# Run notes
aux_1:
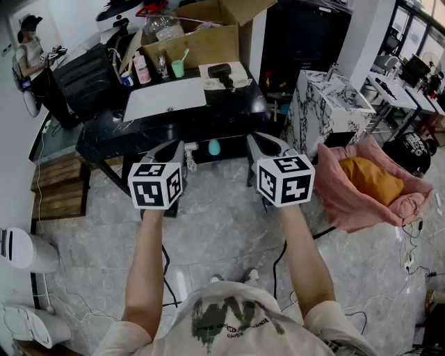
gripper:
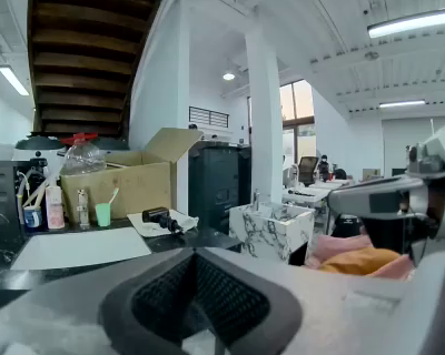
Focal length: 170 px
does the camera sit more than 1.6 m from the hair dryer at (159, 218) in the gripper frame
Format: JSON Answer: {"answer": false}
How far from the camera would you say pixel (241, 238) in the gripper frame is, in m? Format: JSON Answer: {"answer_m": 1.15}
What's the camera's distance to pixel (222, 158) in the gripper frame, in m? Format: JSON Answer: {"answer_m": 1.48}
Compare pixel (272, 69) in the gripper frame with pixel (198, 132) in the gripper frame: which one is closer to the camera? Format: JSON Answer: {"answer": "pixel (198, 132) in the gripper frame"}
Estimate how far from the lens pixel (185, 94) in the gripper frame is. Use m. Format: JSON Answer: {"answer_m": 1.14}
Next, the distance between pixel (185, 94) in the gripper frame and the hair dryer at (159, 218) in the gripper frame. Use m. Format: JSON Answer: {"answer_m": 0.93}
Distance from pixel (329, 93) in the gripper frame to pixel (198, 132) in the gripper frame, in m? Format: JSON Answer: {"answer_m": 3.92}
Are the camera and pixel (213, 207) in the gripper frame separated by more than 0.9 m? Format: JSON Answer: {"answer": true}
